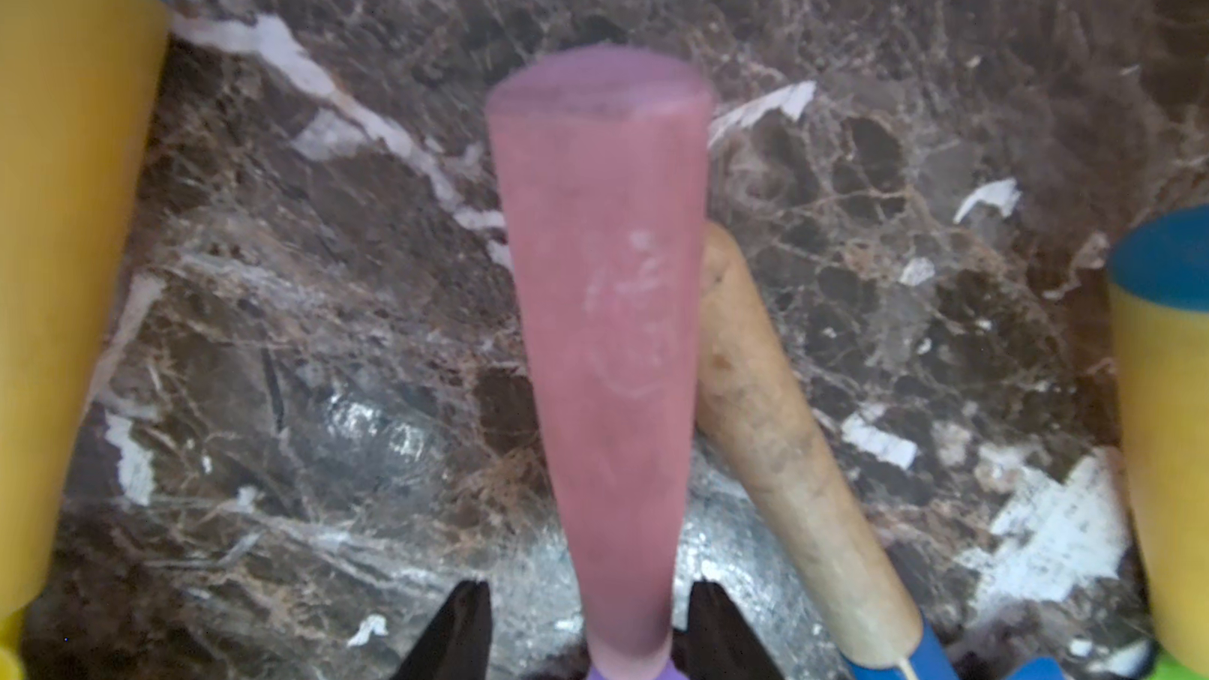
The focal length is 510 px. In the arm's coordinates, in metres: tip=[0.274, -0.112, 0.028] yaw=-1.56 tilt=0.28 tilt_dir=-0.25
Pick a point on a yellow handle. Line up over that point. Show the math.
Yellow handle: at (42, 32)
Where the gripper would land: (584, 549)
Gap right in the picture ≈ -0.076 m
Gap up in the picture ≈ 0.091 m
Picture right, in the arm's axes = (cos(yaw), sin(yaw)) = (cos(-1.56), sin(-1.56)) = (0.011, -1.000)
Picture up, in the arm's axes = (-sin(yaw), cos(yaw)) = (1.000, 0.011)
Move = gap right × picture right + gap up × picture up = -0.076 × (0.011, -1.000) + 0.091 × (1.000, 0.011) = (0.090, 0.077) m
Goal = tip + move = (0.274, -0.112) + (0.090, 0.077) = (0.364, -0.035) m
Length of the move = √(0.090² + 0.077²) = 0.118 m
Lined up already (within 0.02 m)? 0.118 ≥ 0.02, so no
